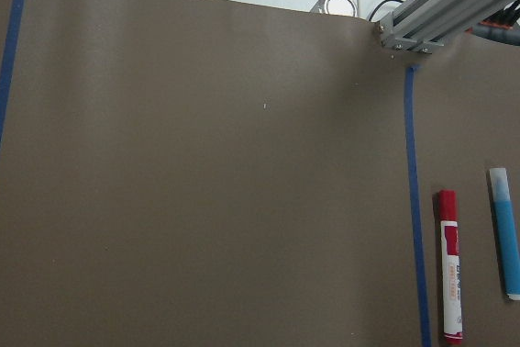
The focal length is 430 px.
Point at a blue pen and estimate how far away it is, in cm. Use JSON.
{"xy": [503, 205], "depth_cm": 44.3}
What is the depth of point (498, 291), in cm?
43.1
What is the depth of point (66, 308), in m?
0.341
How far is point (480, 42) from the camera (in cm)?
49.8
